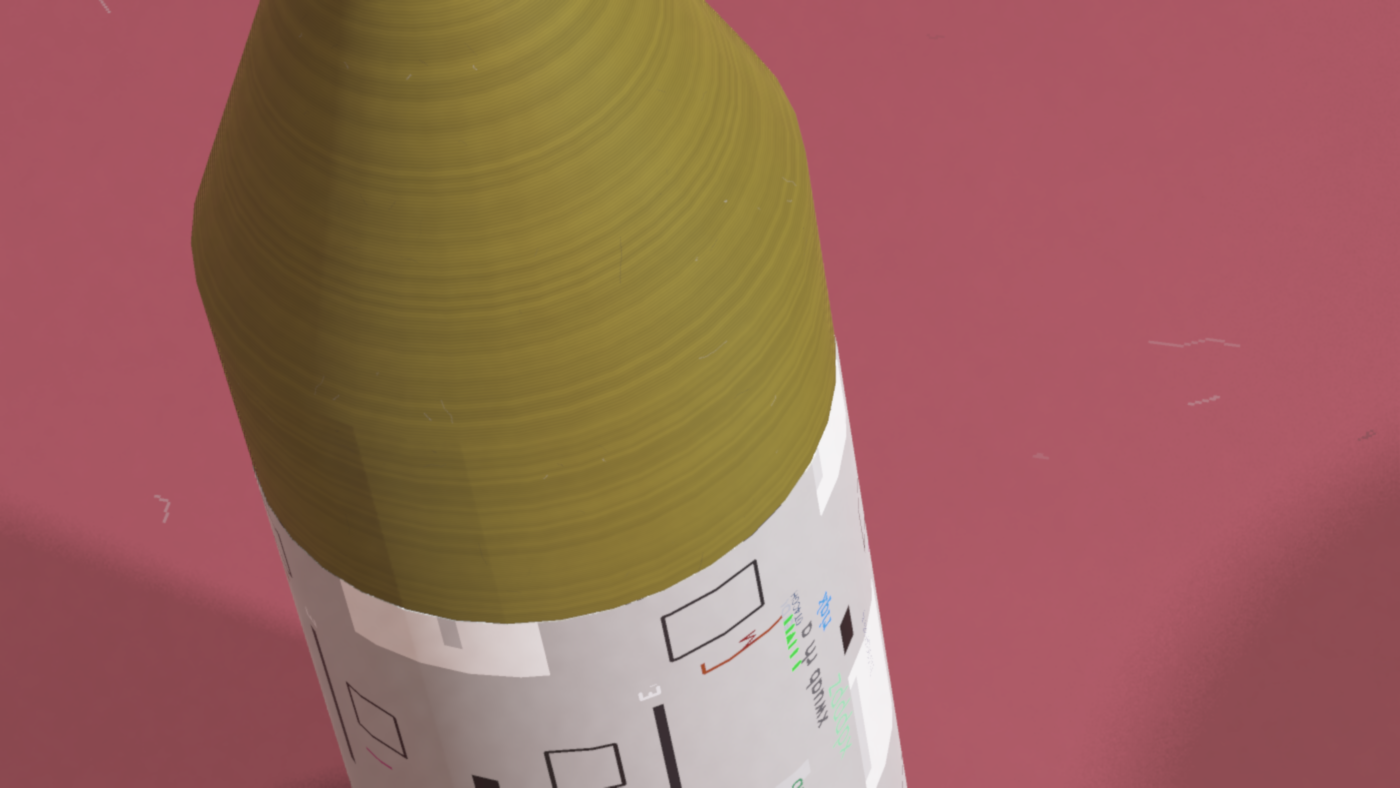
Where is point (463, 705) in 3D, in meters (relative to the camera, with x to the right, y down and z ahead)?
(-0.030, 0.039, 0.617)

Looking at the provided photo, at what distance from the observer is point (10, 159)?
2.859 feet

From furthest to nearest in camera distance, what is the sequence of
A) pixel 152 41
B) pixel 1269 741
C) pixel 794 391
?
1. pixel 152 41
2. pixel 1269 741
3. pixel 794 391

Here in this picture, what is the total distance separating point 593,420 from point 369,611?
52 mm

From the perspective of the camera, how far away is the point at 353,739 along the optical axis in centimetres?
64.6

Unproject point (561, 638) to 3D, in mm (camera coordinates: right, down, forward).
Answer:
(-17, 30, 603)

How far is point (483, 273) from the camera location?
563 mm

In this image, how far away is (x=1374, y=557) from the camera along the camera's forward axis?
2.553ft

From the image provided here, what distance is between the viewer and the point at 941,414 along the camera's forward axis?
808 mm

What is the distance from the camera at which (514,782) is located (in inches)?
24.72

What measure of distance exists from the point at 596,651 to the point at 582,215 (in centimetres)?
6.8

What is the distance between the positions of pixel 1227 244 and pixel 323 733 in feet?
0.570

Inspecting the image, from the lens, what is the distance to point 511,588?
0.595 metres

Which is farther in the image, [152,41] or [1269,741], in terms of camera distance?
[152,41]

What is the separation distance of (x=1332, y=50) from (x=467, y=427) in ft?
1.033

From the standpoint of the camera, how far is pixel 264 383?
584 mm

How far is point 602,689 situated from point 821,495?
0.037 metres

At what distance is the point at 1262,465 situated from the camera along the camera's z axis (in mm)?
793

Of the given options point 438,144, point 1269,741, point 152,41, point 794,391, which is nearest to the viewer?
point 438,144

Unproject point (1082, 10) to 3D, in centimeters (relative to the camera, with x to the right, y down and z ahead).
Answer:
(6.7, -6.8, 86.2)

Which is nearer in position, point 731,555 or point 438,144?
point 438,144

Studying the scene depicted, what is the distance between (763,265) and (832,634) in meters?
0.072
